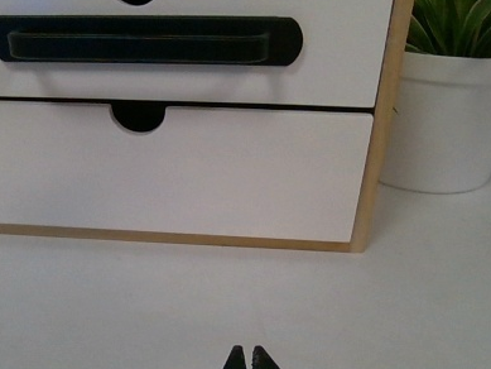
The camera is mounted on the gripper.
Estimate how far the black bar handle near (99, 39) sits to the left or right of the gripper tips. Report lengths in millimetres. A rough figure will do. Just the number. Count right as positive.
-66
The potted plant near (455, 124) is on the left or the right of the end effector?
right
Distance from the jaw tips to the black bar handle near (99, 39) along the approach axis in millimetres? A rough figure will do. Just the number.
250
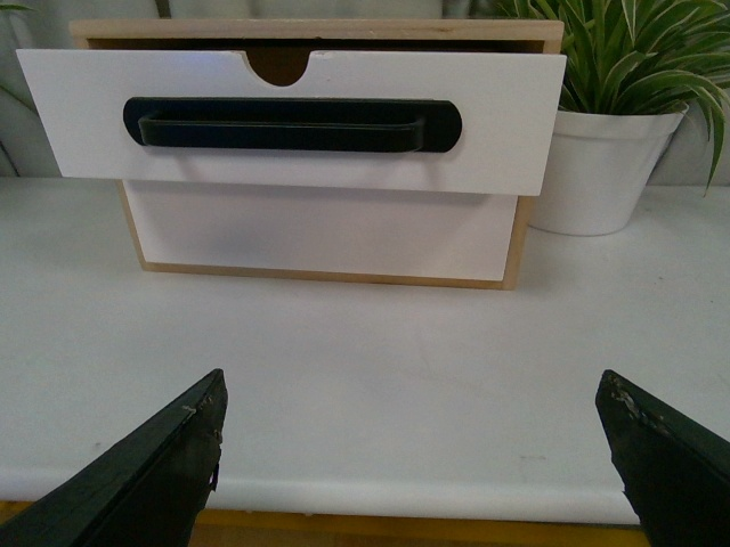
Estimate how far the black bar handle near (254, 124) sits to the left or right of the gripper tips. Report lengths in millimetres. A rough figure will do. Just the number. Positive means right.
-75
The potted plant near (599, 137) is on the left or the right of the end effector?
right
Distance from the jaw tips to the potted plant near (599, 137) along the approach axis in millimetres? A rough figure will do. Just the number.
359
